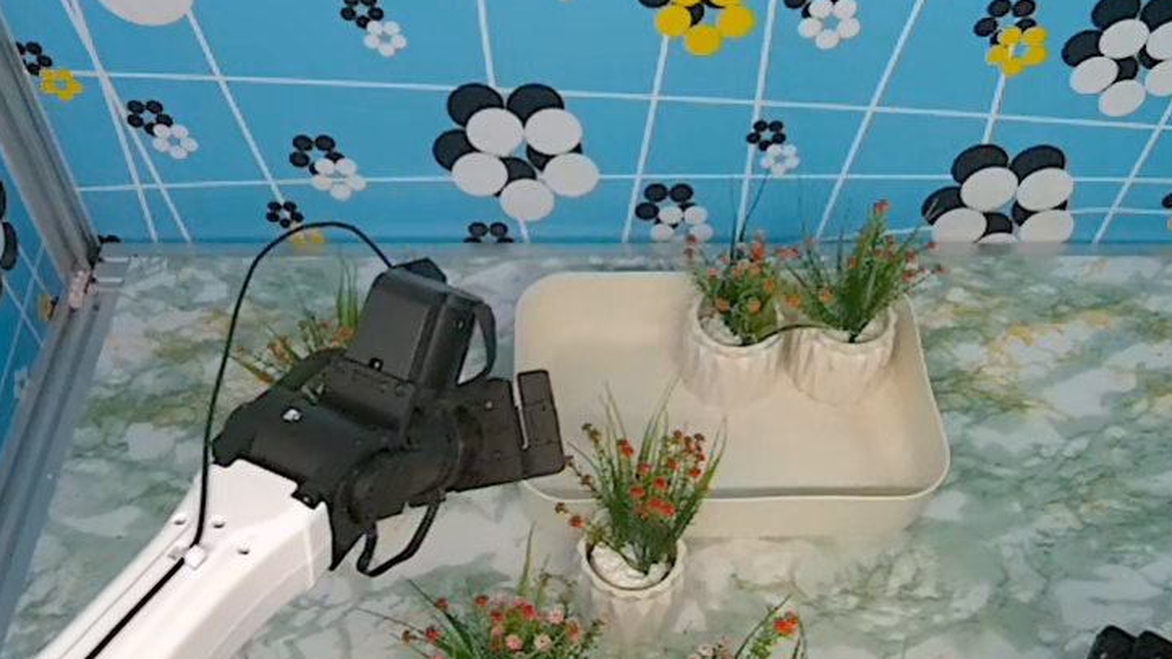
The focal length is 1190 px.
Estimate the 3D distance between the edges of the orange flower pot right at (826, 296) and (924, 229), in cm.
10.6
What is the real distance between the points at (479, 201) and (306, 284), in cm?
19.4
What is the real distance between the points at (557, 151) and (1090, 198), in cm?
54.9
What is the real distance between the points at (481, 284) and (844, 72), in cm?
40.8
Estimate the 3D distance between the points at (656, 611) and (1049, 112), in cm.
61.8
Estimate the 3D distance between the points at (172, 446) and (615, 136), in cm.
51.3
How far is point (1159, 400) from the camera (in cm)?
110.6
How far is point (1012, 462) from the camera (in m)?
1.06
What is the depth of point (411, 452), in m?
0.61
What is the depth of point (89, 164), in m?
1.19
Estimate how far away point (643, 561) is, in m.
0.92
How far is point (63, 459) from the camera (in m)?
1.08
